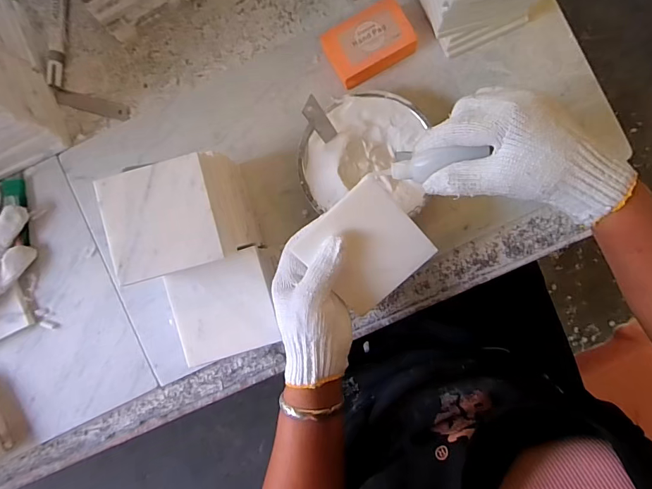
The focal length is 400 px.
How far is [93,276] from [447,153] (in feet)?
1.421

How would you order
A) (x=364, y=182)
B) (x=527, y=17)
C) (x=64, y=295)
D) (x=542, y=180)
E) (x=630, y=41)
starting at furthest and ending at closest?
(x=630, y=41)
(x=64, y=295)
(x=527, y=17)
(x=364, y=182)
(x=542, y=180)

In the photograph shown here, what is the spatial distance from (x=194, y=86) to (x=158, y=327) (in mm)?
294

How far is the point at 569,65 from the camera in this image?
0.445 m

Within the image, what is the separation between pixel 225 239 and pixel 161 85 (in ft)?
0.824

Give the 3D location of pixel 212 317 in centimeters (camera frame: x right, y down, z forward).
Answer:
(-11.5, 7.5, 42.5)

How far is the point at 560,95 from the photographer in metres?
0.447

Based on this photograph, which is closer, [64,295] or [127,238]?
[127,238]

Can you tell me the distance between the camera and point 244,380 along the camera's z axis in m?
0.495

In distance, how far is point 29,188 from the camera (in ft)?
1.707

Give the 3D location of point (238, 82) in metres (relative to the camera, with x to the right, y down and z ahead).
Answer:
(-0.104, -0.196, 0.500)

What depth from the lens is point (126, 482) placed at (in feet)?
4.365

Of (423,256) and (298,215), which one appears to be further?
(298,215)

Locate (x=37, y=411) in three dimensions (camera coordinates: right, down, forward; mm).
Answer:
(-340, 198, 511)

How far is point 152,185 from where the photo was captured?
0.383 m

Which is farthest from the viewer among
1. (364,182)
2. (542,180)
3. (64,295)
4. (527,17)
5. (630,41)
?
(630,41)

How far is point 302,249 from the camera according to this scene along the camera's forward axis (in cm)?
37.8

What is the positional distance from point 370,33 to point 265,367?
402 millimetres

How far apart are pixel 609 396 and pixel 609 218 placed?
48.0 centimetres

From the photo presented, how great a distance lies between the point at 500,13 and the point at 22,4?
0.584m

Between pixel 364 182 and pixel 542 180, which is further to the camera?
pixel 364 182

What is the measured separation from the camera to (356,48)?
44.3 cm

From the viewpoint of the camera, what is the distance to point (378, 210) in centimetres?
36.4
